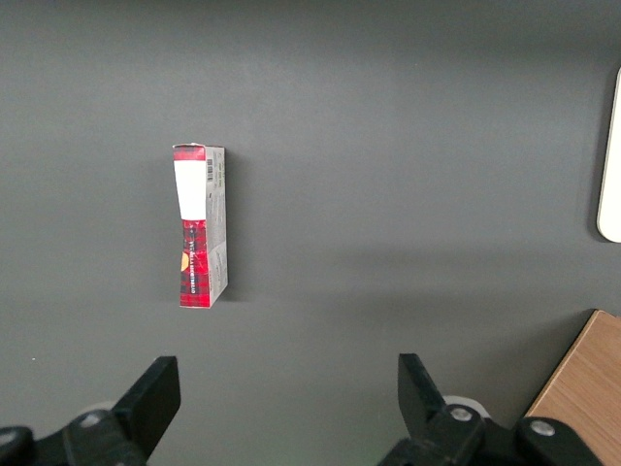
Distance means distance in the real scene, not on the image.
The segment joining point (93, 296) and point (520, 207) has a length of 0.651 meters.
The depth of point (93, 296) is 0.571 meters.
The actual distance between point (120, 113) and point (326, 296) is close to 0.390 meters.
The camera is separated from point (326, 296) by 0.575 meters.
Comparing point (120, 113) and point (272, 376), the smaller distance from the camera belongs to point (120, 113).
Along the camera's viewing axis, point (536, 260) is 0.563 meters out.
Point (520, 207) sits 0.544 meters from the camera.
The z-distance from the camera to point (516, 247) is 0.558 meters.
